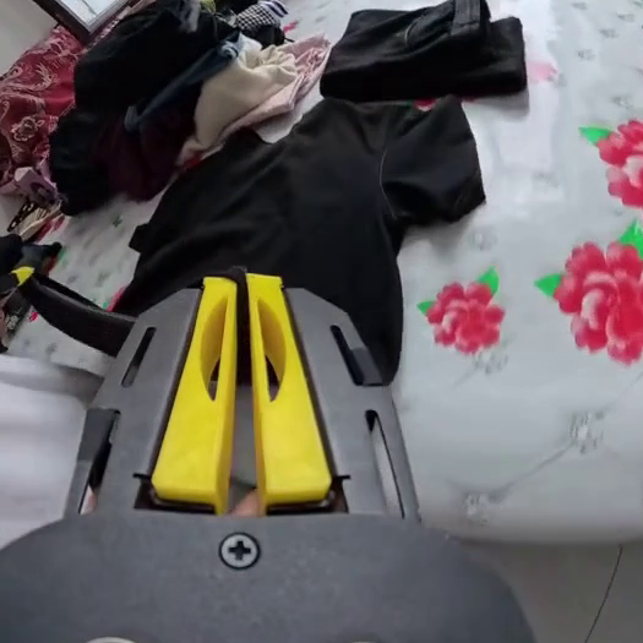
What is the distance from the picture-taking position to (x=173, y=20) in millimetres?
544

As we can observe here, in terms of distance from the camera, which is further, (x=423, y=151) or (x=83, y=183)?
(x=83, y=183)

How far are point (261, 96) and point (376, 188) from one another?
475 millimetres

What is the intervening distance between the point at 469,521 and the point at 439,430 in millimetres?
106

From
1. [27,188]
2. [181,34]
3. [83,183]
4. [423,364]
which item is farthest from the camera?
[27,188]

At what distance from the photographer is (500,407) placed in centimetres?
35.4

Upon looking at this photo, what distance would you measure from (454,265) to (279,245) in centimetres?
27.1

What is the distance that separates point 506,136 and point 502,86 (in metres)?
0.12

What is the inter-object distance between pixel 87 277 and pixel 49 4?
1925 millimetres

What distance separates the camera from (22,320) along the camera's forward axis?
35.99 inches

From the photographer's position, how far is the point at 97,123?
32.63 inches

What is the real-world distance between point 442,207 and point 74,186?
1155mm

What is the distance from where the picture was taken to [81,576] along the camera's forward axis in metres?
0.04

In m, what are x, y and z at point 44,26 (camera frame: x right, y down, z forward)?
(-1.896, -2.211, 1.327)

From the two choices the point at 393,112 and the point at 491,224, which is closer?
the point at 491,224

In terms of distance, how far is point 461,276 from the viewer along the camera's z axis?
43.4 cm

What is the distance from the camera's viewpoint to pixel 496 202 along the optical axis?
0.45 meters

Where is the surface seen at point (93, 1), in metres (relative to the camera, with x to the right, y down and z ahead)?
(-1.378, -2.175, 1.288)

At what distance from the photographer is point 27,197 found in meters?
1.45

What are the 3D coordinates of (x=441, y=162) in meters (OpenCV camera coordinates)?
(0.194, -0.232, 0.484)

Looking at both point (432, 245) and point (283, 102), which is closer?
point (432, 245)

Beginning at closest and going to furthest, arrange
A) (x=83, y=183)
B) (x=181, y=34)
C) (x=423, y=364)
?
1. (x=423, y=364)
2. (x=181, y=34)
3. (x=83, y=183)

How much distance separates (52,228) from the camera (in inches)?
47.23
